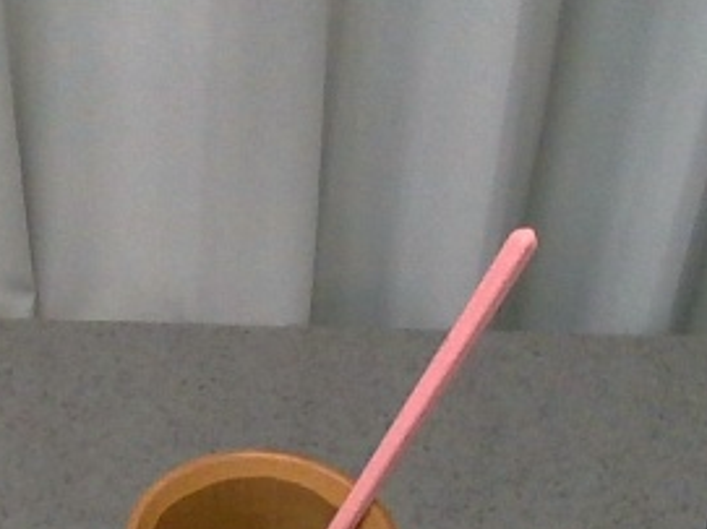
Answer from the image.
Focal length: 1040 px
the chopstick at (408, 413) → the spot at pixel (700, 32) length: 37.4 centimeters
the spot at pixel (392, 337) depth value: 64.1 centimeters
the chopstick at (408, 413) distance from viewpoint: 31.1 centimeters
the spot at pixel (157, 97) z-depth: 56.5 centimeters
line length the spot at pixel (640, 459) to the spot at pixel (316, 142): 24.2 centimeters
viewer distance to the spot at pixel (700, 32): 60.0 centimeters
